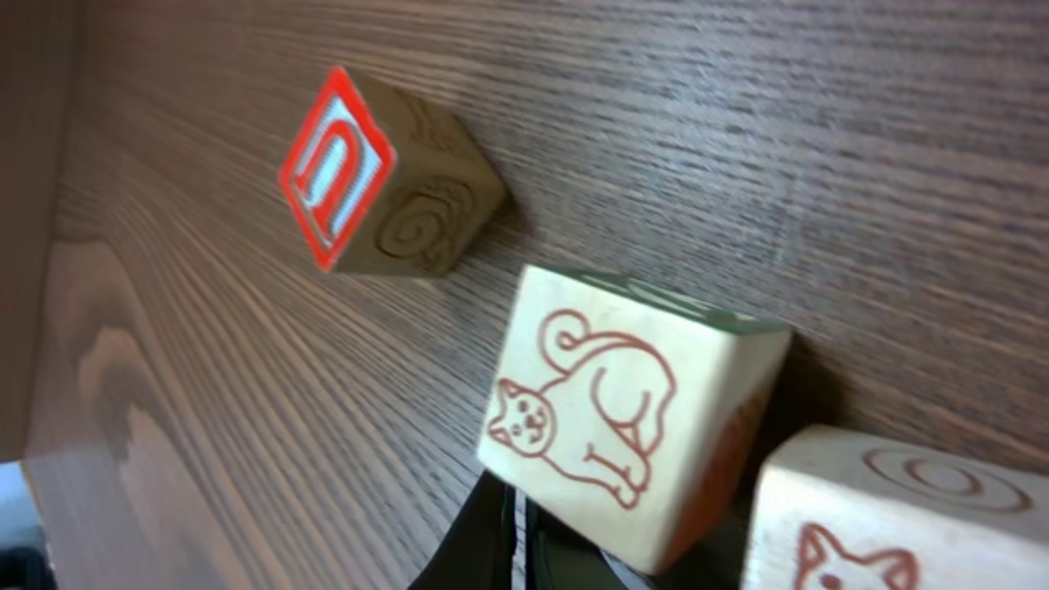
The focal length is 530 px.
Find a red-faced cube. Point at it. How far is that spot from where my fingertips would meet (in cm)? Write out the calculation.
Where the fingertips would meet: pixel (518, 488), depth ≈ 9.5 cm
Red-faced cube: pixel (395, 190), depth ≈ 9.5 cm
Ahead = object depth − fingertip depth = 9.5 − 9.5 = 0.0 cm
Right of the fingertips ≈ -2.2 cm
Down from the fingertips ≈ -5.3 cm
Straight-line distance = √(ahead² + right² + down²) = √(0.0² + (-2.2)² + (-5.3)²) = 5.7 cm
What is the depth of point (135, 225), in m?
0.27
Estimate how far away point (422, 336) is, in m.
0.13
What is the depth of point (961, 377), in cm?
6.7
